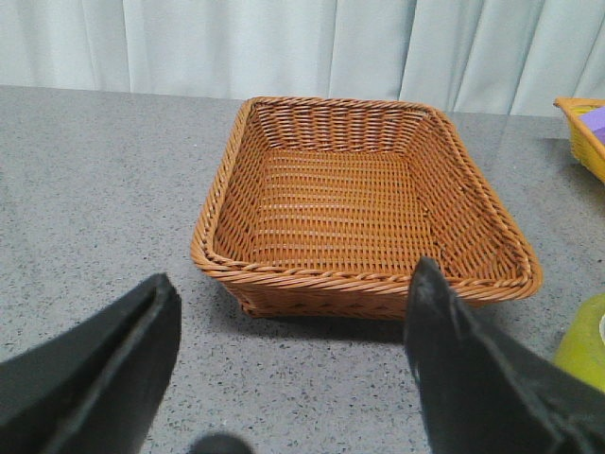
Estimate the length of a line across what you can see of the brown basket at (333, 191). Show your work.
Physical span ≈ 24.2 cm
Opposite edges: (204, 206), (504, 210)
Apparent span = √((504 - 204)² + (210 - 206)²) = 300 px
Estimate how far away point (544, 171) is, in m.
0.596
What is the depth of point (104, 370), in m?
0.078
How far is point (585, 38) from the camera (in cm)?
70.3
